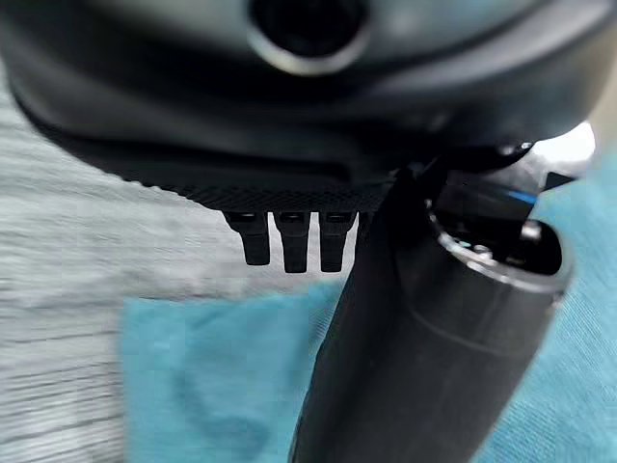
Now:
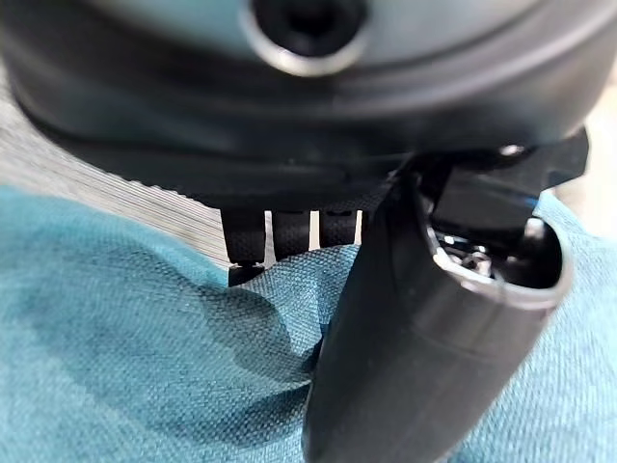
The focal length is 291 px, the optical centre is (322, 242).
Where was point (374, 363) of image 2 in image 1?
on the gripper
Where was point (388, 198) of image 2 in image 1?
on the gripper
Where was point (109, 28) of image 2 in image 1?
on the gripper
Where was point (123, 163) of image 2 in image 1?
on the gripper
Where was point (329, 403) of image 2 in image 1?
on the gripper
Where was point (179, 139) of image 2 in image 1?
on the gripper
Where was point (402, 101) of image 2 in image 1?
moved
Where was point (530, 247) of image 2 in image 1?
on the gripper
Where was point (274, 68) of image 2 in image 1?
moved
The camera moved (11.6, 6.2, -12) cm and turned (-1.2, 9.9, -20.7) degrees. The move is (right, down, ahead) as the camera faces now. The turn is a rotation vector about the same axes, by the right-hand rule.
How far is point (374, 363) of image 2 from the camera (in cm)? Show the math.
Same point in image 1: it moves with the camera, so can't triangulate
Estimated depth ≈ 6.7 cm
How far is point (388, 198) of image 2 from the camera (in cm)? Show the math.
Same point in image 1: it moves with the camera, so can't triangulate
Estimated depth ≈ 6.8 cm
